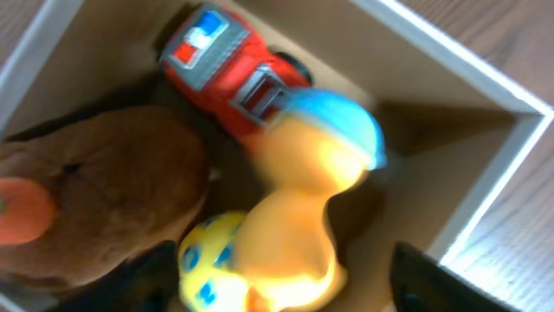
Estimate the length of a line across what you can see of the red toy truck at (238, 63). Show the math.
Real size ≈ 5.1 cm
Edges: (202, 108), (260, 37)
Apparent size = √((260 − 202)² + (108 − 37)²) = 92 px
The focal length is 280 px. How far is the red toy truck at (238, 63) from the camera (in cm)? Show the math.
Distance = focal length × real size / apparent size = 280 × 5.1 / 92 = 15.5 cm
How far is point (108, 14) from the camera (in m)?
0.14
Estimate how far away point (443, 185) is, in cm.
14.6
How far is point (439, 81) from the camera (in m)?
0.13
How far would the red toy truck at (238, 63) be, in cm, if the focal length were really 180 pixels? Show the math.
Distance = focal length × real size / apparent size = 180 × 5.1 / 92 = 10.0 cm
